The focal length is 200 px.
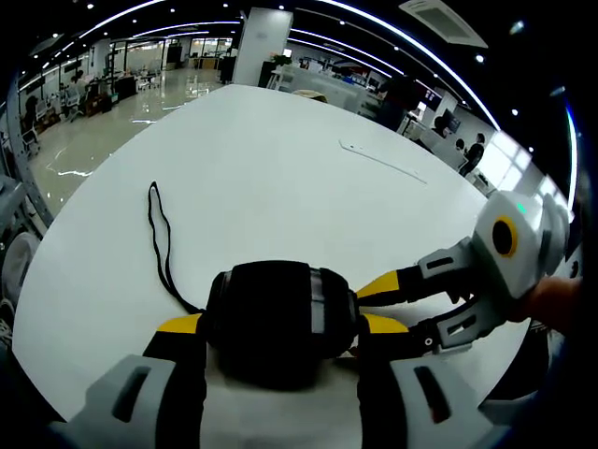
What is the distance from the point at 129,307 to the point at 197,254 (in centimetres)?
8.2

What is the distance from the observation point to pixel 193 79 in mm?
3618

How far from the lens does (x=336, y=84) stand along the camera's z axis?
1.058 m

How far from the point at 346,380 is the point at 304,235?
15.3cm

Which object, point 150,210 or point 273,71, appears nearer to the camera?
point 150,210

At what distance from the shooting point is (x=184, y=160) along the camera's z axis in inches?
9.95

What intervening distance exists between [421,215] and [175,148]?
1.546ft

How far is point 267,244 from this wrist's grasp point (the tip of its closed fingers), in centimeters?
9.4

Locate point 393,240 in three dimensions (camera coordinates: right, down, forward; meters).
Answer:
(0.147, 0.017, 0.254)

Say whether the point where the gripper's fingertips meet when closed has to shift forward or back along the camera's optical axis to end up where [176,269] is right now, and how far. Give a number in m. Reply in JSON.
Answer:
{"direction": "forward", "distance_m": 0.034}

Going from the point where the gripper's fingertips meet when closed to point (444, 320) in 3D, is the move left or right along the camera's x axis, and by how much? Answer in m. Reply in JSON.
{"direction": "right", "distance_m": 0.113}

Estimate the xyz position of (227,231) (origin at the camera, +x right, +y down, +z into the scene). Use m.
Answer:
(-0.063, 0.002, 0.192)

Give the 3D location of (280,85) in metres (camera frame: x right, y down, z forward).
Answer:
(-0.131, -2.012, 2.259)

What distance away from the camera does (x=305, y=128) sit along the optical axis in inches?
18.21

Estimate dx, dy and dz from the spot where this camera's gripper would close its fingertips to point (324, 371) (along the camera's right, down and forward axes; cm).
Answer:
(2.4, 5.4, 1.0)

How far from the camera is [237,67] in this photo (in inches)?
144.17

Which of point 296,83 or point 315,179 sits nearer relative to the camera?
point 315,179

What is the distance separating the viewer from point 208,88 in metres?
3.264

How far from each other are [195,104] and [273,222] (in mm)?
494

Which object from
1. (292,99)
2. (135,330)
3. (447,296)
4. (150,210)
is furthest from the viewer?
(292,99)

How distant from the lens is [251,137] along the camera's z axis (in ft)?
1.140

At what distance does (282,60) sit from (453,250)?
148.65 inches

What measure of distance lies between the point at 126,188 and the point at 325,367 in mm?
296

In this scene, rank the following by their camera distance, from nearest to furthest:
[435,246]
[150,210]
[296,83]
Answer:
[150,210]
[435,246]
[296,83]

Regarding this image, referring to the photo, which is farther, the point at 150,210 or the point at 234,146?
the point at 234,146

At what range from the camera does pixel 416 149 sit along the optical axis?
0.830 m

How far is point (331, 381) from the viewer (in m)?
0.121
